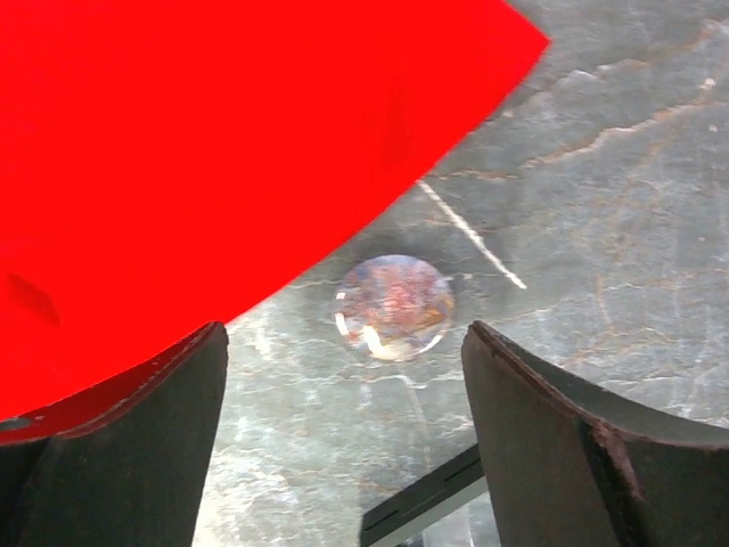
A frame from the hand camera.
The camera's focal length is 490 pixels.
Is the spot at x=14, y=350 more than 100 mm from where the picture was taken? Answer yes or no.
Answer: yes
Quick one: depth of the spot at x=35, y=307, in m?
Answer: 0.185 m
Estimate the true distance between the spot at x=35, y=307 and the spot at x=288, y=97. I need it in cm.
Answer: 12.7 cm
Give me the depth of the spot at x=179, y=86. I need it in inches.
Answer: 6.4 in
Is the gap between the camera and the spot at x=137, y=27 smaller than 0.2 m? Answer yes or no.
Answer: yes
